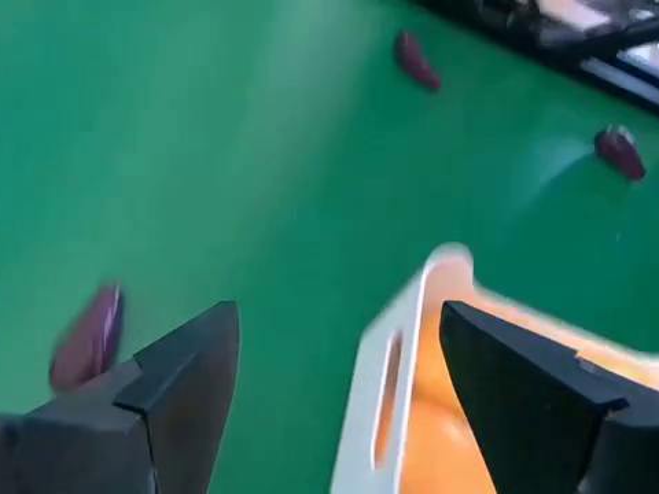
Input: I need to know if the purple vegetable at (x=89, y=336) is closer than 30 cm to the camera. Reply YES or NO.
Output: YES
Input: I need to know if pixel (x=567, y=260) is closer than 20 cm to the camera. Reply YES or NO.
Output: NO
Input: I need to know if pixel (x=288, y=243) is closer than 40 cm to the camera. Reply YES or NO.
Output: YES
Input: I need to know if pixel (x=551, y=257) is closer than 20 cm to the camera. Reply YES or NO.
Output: NO
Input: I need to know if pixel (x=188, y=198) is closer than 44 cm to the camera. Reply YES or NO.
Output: YES
